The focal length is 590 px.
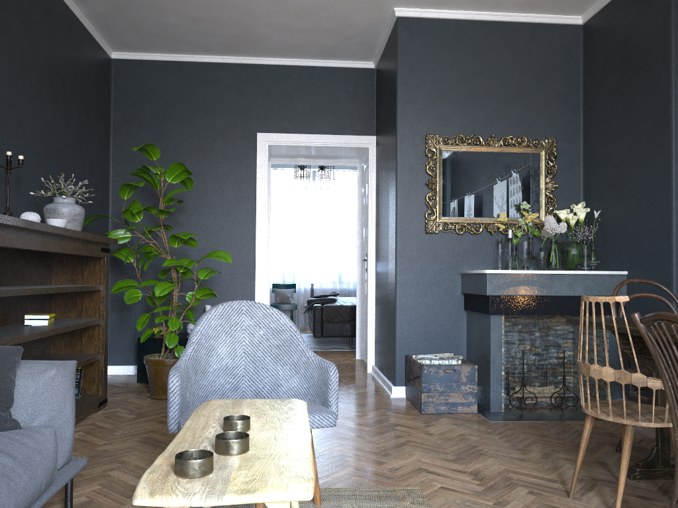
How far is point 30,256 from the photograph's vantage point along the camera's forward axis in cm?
373

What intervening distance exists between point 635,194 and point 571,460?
76.4 inches

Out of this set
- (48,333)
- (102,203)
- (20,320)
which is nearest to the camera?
(48,333)

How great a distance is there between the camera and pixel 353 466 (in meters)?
2.83

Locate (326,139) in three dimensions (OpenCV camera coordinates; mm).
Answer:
(-123, -1181, 5610)

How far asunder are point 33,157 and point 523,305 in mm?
3414

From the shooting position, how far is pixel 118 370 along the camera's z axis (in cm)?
541

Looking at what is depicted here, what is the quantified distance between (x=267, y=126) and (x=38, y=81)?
2.15 meters

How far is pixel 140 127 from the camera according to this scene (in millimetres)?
5507

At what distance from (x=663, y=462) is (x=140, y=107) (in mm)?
4983

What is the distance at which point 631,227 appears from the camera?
3.99 metres

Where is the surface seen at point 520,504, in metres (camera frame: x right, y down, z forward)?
(0.73, 0.98, 2.37)

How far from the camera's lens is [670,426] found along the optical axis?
87.1 inches

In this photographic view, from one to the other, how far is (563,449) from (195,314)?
11.5 ft

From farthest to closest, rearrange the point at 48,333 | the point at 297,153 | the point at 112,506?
1. the point at 297,153
2. the point at 48,333
3. the point at 112,506

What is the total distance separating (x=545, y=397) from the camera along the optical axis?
4225mm

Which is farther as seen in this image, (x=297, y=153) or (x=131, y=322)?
(x=297, y=153)

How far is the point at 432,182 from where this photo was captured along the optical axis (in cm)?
453

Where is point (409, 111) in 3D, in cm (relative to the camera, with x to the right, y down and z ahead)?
(55, -118, 456)

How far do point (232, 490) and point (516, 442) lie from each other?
2602mm

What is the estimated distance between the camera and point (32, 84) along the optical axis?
151 inches

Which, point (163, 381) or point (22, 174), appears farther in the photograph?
point (163, 381)
